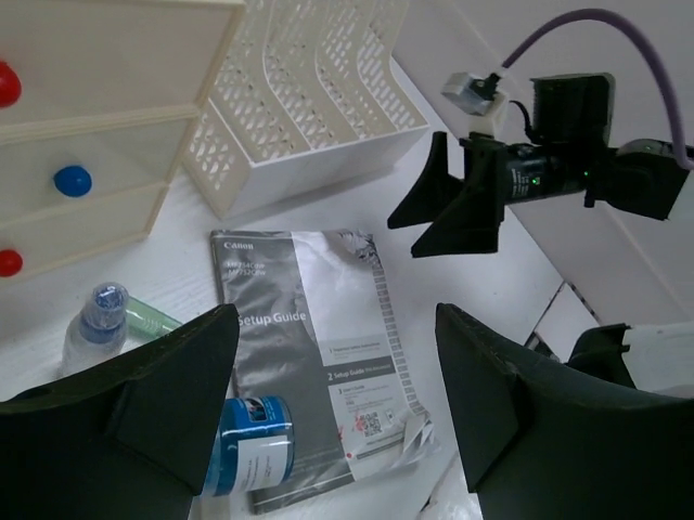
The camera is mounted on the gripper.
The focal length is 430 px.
1. Which object has the larger distance to the gripper's fingertips, the green tube or the blue knob at x=73, y=179?
the green tube
2. As the frame is displayed, does the drawer box at x=100, y=224 sit down or up from the green tube?
up
3. If I nudge the gripper to the left, will it move toward the red knob at x=11, y=259? (Y/N)
Y
4. The drawer box at x=100, y=224 right or left of gripper?
left
5. On the screen, to get to the blue knob at x=73, y=179, which vertical direction does the red knob at x=11, y=259 need to take?
up
